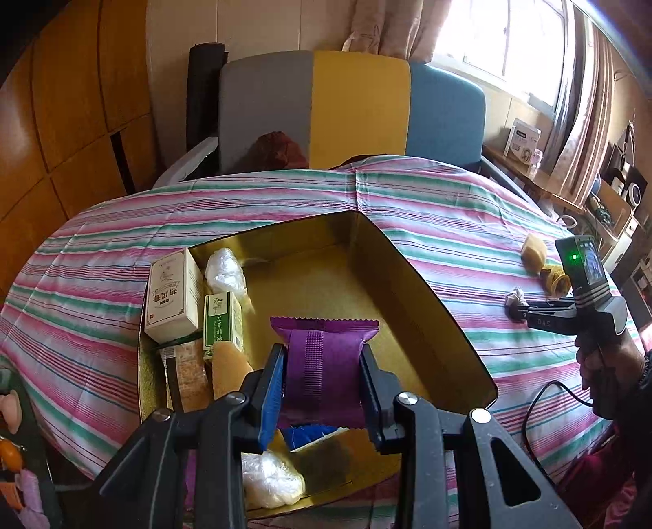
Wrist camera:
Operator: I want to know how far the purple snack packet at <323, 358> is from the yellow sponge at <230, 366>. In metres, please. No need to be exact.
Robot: 0.09
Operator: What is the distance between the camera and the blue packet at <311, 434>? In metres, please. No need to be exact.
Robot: 0.16
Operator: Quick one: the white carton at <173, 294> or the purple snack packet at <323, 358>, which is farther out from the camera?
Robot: white carton
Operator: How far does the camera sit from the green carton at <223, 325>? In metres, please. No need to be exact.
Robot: 0.22
